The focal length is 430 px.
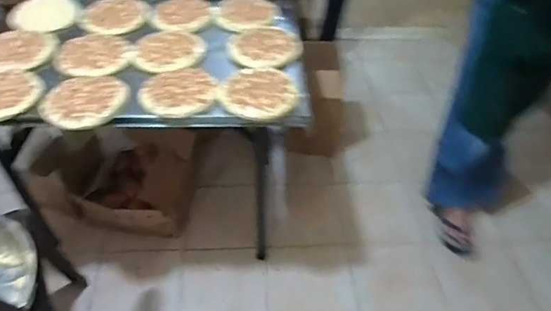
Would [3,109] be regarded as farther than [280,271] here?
No

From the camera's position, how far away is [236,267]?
159.4 cm

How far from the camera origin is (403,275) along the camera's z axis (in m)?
1.58

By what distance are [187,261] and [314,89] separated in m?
0.92

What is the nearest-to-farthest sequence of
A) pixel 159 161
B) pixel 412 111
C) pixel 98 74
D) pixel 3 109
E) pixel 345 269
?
pixel 3 109 < pixel 98 74 < pixel 345 269 < pixel 159 161 < pixel 412 111

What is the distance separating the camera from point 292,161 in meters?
1.97

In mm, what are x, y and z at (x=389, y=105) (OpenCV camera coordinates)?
(627, -280, 2411)

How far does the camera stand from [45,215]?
5.251ft

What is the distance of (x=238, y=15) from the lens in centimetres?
141.3

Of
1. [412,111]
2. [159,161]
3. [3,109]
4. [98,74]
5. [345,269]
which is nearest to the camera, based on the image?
[3,109]

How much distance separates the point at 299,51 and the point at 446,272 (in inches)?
37.54

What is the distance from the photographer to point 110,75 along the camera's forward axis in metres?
1.16

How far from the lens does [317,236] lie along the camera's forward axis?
5.519ft

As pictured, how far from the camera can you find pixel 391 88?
240.0 centimetres

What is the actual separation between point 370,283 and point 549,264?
0.64m

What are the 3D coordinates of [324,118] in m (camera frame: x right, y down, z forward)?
(0.219, -0.167, 1.950)

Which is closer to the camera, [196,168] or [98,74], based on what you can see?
[98,74]

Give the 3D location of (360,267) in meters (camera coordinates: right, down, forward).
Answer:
(0.301, 0.396, 1.565)

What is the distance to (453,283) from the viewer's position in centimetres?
155.6

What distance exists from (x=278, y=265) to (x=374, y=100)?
50.11 inches

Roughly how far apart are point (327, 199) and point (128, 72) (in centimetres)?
103.2

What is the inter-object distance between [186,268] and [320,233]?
0.52m

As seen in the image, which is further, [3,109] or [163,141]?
[163,141]
